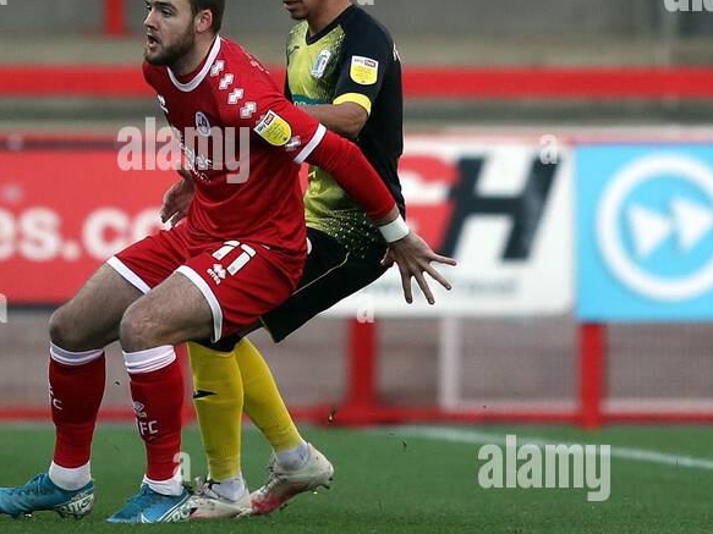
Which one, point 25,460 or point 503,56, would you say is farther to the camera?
point 503,56

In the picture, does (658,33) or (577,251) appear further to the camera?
(658,33)

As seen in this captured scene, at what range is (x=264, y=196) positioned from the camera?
7273mm

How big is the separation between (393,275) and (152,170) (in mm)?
1255

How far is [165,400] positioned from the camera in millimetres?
7161

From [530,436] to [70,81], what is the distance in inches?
117

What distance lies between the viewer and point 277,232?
24.0 ft

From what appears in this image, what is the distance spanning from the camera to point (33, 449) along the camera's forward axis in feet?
34.0

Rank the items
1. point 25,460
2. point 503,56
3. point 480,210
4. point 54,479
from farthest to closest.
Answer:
1. point 503,56
2. point 480,210
3. point 25,460
4. point 54,479

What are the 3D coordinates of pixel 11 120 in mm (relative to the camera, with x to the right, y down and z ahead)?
(-2267, -965, 15648)

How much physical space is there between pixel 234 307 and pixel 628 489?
2.28m

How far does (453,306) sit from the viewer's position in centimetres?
1166

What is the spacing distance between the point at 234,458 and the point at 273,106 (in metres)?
1.20

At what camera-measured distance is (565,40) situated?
18.1m

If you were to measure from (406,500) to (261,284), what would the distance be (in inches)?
56.6

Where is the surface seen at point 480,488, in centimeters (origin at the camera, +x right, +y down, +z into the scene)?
(45, 81, 886)

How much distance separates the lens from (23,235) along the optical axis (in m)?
11.4

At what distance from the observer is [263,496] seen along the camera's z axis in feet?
25.1

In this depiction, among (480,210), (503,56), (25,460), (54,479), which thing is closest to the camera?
(54,479)

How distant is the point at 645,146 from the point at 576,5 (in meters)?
6.80

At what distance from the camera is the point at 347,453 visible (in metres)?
10.3

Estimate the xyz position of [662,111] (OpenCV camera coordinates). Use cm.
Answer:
(211, -108, 1678)

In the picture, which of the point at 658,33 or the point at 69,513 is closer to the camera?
the point at 69,513
